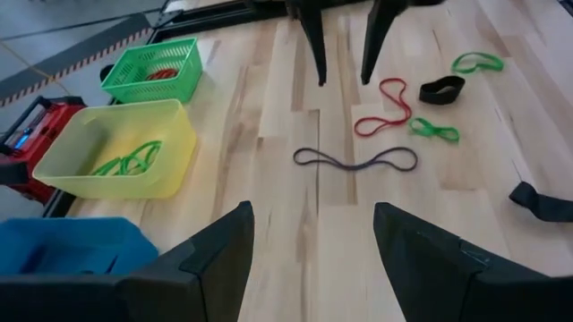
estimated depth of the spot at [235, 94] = 47.8cm.
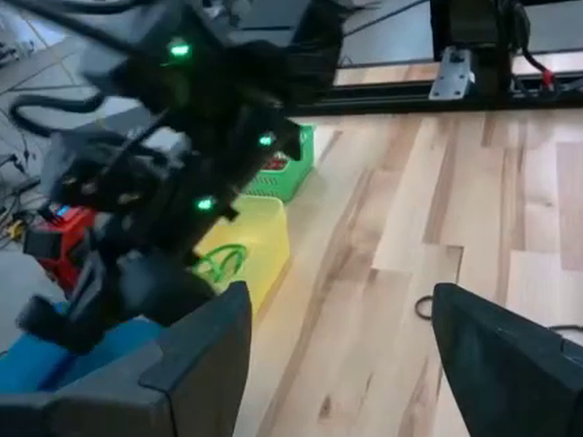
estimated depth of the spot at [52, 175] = 25.0cm.
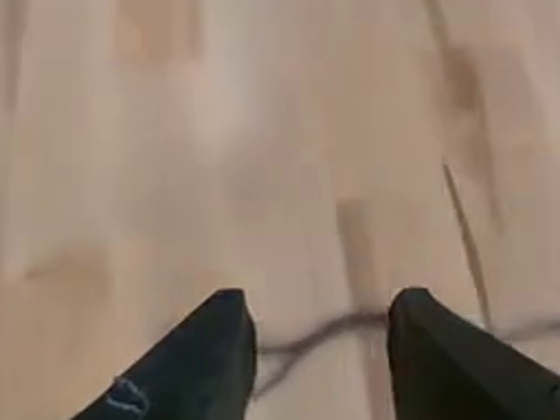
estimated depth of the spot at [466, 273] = 25.4cm.
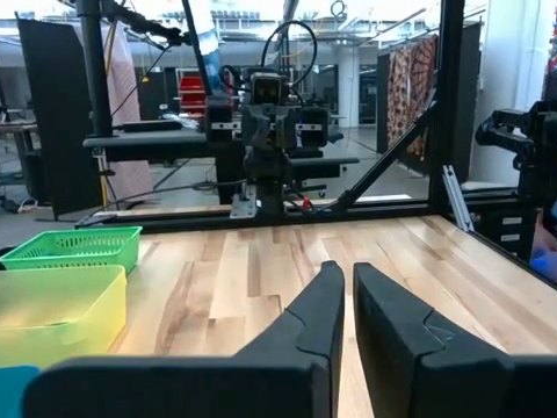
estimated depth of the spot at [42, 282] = 45.9cm.
